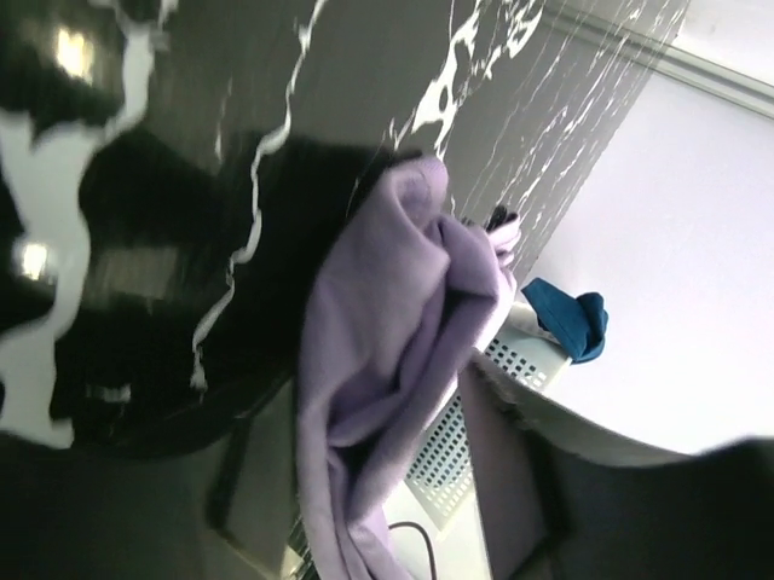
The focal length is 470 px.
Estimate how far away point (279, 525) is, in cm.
11.7
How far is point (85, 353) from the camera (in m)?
0.075
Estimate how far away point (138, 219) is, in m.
0.070
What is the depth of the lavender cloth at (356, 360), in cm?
12.6
